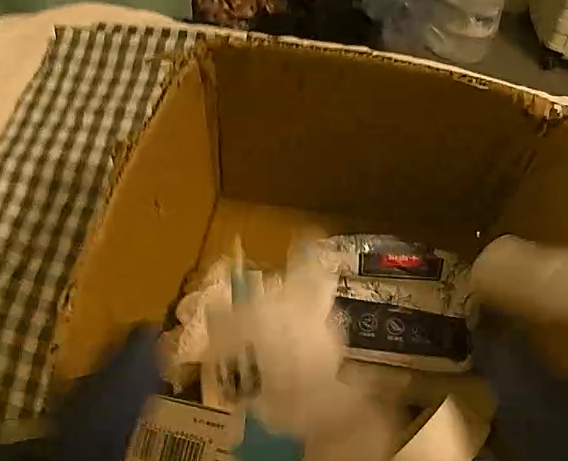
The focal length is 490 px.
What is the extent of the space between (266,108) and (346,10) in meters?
1.398

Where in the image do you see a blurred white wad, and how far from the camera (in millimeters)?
(296, 355), 237 millimeters

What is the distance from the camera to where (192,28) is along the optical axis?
1.566 feet

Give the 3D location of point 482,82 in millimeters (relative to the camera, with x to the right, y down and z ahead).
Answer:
(107, -80, 244)

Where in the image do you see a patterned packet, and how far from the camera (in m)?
[400, 299], 0.269 m

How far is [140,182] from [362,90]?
0.431 feet

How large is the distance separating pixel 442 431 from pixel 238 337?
0.111 m

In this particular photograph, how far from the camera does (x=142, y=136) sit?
21.3 centimetres

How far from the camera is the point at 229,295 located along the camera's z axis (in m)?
0.268

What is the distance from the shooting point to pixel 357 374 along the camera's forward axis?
0.793 ft

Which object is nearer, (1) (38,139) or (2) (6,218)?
(2) (6,218)

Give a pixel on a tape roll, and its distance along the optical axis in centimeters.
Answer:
[436, 455], 20.1 centimeters

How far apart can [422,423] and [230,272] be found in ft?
0.451

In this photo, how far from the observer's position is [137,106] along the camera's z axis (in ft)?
1.341

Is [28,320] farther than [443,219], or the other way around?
[443,219]

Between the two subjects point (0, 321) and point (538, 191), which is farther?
point (0, 321)

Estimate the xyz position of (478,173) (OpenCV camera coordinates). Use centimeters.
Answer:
(12.3, -3.5, 29.4)

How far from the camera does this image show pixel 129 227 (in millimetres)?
213

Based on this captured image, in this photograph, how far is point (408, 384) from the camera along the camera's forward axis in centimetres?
24.2

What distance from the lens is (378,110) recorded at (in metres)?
0.273

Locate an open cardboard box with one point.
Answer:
(176, 203)
